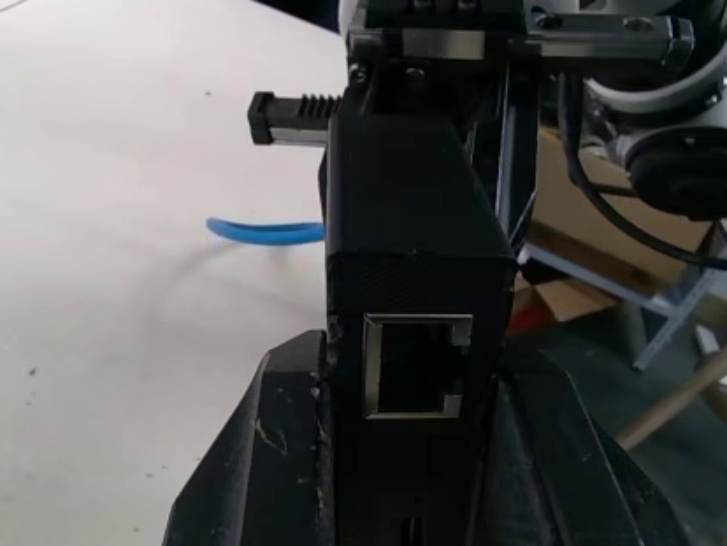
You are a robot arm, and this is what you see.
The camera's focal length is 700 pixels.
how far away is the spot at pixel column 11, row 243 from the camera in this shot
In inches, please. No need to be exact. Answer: The spot at pixel column 11, row 243 sits about 12 inches away.
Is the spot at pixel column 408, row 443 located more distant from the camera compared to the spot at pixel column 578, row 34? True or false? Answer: False.
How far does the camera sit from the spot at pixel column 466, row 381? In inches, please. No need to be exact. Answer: It's about 3 inches away.
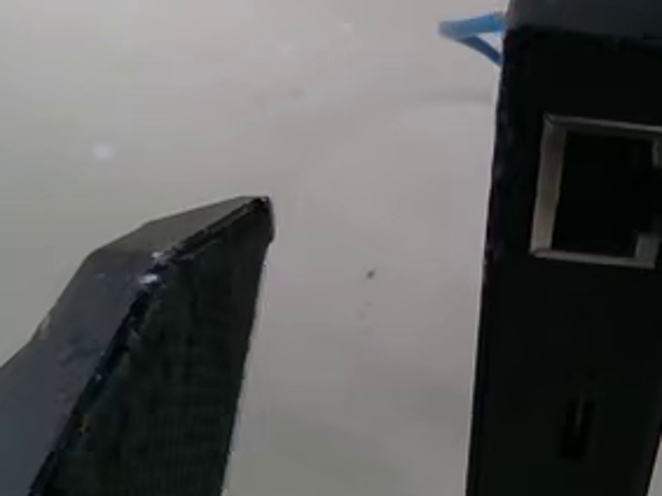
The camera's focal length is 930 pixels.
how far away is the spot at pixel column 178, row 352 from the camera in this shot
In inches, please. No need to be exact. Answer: The spot at pixel column 178, row 352 sits about 3 inches away.
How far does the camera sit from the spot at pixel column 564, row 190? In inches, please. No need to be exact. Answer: It's about 3 inches away.
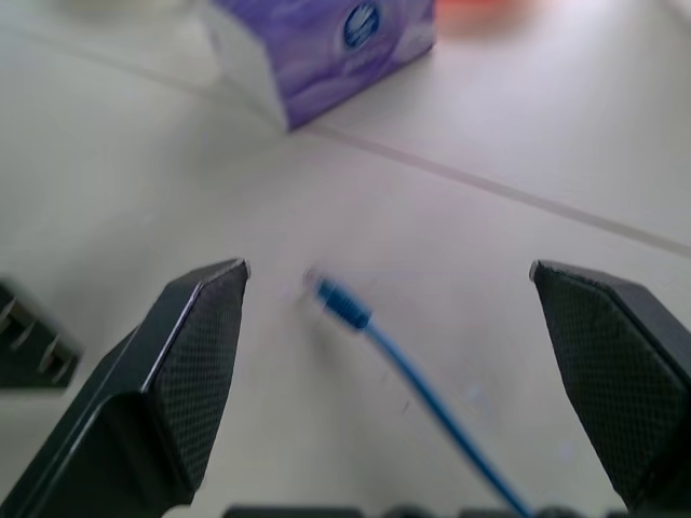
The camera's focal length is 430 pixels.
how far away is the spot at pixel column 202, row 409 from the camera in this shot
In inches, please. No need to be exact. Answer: The spot at pixel column 202, row 409 sits about 3 inches away.
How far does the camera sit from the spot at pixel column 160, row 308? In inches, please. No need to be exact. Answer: It's about 3 inches away.
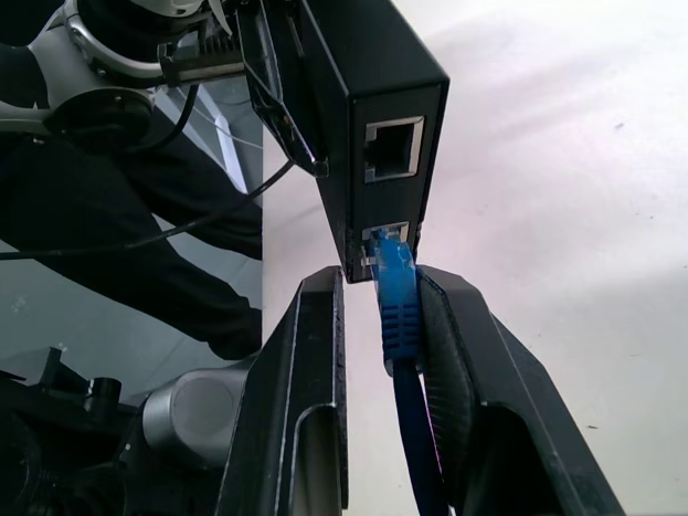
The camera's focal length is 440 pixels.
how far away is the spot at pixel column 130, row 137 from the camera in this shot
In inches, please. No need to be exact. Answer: The spot at pixel column 130, row 137 sits about 11 inches away.
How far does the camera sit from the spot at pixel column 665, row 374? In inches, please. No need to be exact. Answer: It's about 7 inches away.
